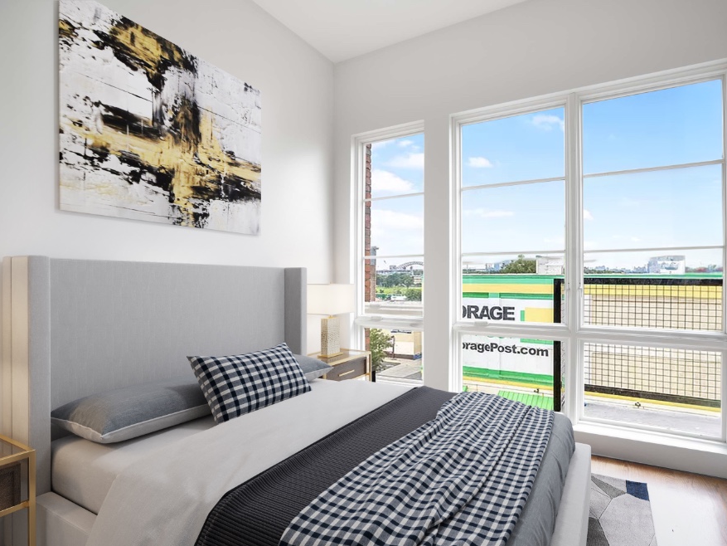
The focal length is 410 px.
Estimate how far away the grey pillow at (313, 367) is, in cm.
256.8
